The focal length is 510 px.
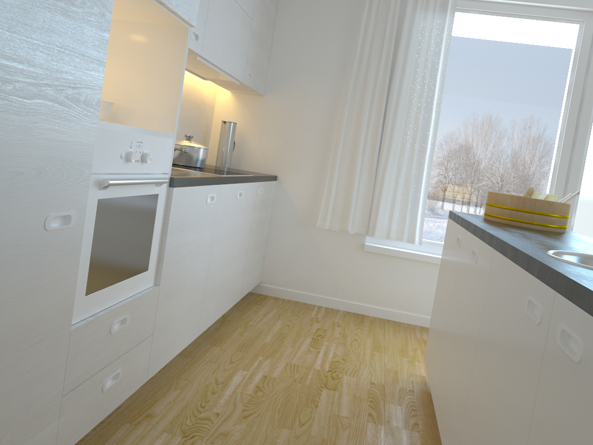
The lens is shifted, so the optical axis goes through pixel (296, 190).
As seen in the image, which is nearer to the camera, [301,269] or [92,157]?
[92,157]

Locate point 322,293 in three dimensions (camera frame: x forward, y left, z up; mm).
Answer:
(4001, -201, -806)

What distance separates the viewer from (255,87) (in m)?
3.73

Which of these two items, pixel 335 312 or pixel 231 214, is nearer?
pixel 231 214

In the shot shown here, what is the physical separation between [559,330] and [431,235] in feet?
9.81

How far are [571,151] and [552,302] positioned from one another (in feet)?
10.3

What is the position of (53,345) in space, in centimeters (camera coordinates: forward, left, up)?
(142, 67, -43)

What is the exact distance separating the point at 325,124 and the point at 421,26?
3.27ft

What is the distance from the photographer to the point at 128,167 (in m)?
1.72

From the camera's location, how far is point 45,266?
1329 mm

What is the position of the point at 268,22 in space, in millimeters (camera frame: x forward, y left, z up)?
(3805, 209, 1241)

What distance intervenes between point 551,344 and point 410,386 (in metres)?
1.85

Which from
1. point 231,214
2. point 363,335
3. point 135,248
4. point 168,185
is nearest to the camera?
point 135,248

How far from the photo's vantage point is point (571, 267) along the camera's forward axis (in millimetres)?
1146

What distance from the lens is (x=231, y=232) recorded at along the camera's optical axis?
300 centimetres

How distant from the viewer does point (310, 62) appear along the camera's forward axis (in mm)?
3960

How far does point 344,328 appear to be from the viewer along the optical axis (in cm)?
354

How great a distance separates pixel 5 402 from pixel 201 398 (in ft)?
3.60

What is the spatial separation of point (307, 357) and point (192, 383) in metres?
0.76

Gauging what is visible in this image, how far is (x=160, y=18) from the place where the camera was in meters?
1.93

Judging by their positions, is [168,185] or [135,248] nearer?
[135,248]

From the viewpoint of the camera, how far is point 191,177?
224cm

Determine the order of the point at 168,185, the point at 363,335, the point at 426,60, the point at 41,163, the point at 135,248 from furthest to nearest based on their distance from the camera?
the point at 426,60 > the point at 363,335 > the point at 168,185 > the point at 135,248 > the point at 41,163
